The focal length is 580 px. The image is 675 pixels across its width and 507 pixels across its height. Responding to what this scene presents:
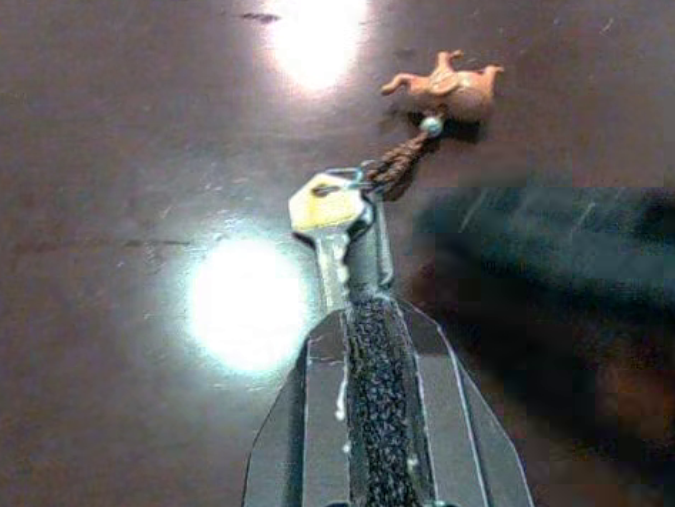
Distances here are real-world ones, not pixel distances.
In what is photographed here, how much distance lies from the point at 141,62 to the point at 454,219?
13.2cm

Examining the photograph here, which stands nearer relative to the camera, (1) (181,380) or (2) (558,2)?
(1) (181,380)

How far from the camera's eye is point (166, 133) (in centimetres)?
19.3

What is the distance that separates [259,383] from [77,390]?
46 mm

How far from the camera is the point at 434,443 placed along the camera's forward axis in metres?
0.072

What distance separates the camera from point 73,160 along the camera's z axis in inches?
7.21

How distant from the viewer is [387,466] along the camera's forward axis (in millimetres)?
71

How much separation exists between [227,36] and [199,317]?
0.120 m

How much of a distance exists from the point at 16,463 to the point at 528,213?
5.39 inches

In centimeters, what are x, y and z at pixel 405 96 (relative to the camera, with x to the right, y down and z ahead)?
(2.5, -5.7, 21.1)

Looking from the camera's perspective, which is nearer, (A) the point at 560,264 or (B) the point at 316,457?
(B) the point at 316,457

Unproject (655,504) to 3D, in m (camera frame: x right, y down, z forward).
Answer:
(0.073, 0.058, 0.137)

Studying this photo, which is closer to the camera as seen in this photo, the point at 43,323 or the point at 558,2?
the point at 43,323

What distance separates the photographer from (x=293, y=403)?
7.8 cm

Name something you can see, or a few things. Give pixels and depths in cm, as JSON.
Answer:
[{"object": "small orange animal charm", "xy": [448, 87], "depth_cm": 19.5}, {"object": "brass key", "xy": [330, 213], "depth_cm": 17.5}]

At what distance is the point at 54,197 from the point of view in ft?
0.574

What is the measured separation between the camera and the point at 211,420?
0.142 m

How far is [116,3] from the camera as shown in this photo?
22.5cm
